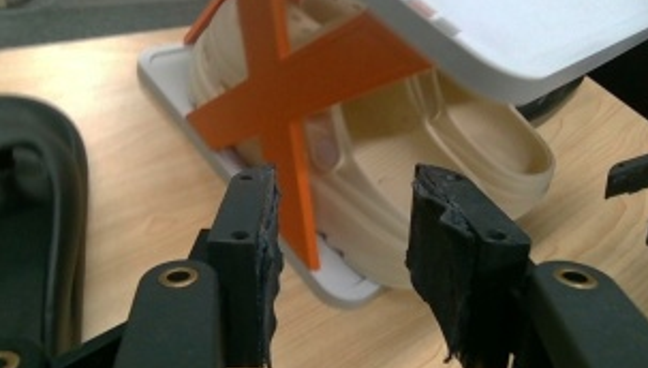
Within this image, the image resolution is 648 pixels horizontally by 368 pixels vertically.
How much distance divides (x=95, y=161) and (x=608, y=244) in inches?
16.12

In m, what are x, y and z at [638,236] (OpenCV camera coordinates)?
(0.280, 0.047, 0.426)

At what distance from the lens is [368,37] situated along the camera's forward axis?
190mm

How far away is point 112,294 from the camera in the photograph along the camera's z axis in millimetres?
236

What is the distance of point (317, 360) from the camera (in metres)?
0.250

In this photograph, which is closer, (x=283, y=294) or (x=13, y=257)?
(x=13, y=257)

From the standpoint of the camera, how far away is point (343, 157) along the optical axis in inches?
10.38

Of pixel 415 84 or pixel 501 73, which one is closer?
pixel 501 73

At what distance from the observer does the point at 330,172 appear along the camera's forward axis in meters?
0.269

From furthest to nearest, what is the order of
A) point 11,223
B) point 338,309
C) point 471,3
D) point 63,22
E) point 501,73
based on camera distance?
1. point 63,22
2. point 338,309
3. point 11,223
4. point 471,3
5. point 501,73

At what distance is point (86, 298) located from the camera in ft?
0.755

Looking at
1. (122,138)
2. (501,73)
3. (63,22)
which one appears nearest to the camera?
(501,73)

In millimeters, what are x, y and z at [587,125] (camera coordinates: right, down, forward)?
(296, -66, 539)

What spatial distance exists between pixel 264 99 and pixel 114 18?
147.7 cm

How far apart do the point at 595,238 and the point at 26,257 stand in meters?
0.421

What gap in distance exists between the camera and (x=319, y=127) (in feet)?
0.873

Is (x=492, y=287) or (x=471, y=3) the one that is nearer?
(x=492, y=287)

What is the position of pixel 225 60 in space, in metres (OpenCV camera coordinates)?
(-0.066, -0.083, 0.310)

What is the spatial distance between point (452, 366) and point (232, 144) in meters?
0.189

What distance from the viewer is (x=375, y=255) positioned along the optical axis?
26.8cm

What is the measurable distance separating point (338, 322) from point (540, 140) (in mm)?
205

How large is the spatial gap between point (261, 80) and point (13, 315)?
0.166 metres

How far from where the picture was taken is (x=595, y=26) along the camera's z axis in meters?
0.227
